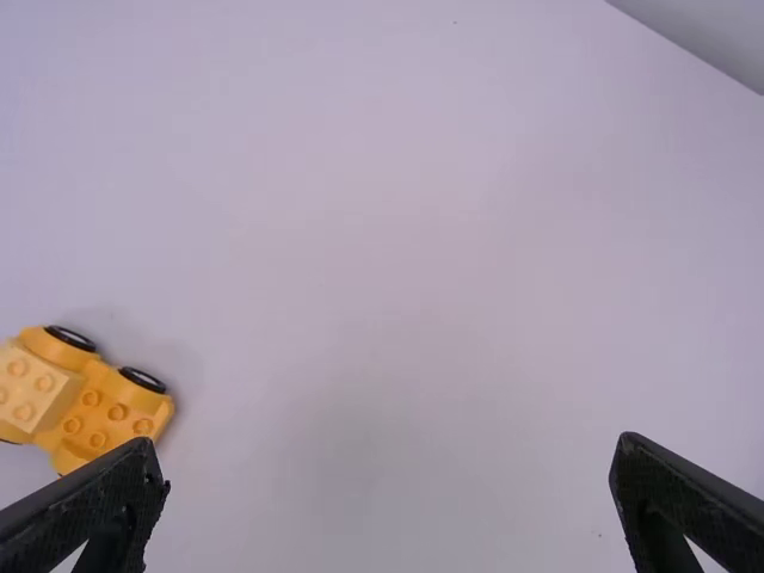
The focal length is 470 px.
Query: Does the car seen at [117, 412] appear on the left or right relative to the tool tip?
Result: Left
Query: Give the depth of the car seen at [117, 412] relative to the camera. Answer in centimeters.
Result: 24.8 centimetres
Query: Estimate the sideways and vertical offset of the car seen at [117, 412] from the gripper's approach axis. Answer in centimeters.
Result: Left: 14.3 centimetres, down: 9.3 centimetres
